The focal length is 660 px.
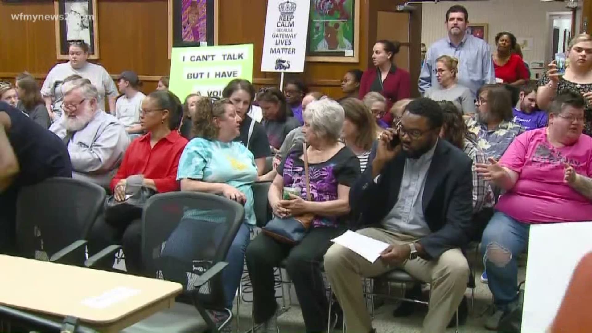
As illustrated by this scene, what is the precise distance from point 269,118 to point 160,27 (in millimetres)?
3838

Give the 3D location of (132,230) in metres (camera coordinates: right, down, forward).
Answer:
(-0.91, 0.36, 3.70)

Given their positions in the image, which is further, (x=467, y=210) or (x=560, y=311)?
(x=467, y=210)

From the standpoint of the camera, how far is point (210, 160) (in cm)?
383

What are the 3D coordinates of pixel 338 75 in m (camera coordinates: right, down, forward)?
(0.49, -1.04, 7.56)

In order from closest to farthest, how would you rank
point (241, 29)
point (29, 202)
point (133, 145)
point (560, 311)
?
point (560, 311) < point (29, 202) < point (133, 145) < point (241, 29)

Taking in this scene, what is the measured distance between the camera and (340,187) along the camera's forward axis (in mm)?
3551

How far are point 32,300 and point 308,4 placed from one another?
5.67 metres

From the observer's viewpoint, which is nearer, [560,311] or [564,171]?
[560,311]

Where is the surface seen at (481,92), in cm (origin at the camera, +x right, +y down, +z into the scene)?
(126, -51, 453)

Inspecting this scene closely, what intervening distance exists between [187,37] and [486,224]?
18.1 feet

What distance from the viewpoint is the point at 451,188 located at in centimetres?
329

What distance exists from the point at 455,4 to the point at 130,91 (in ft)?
18.6

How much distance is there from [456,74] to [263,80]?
2.98 m

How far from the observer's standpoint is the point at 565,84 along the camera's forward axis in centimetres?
430

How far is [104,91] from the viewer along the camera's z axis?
7.66 metres

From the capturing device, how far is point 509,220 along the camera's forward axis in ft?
12.0

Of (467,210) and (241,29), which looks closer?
(467,210)

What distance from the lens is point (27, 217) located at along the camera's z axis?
131 inches

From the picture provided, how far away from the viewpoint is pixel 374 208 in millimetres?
3520

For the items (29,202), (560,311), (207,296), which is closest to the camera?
(560,311)

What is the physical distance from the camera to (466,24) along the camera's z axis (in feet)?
19.0

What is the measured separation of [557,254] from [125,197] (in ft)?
7.89
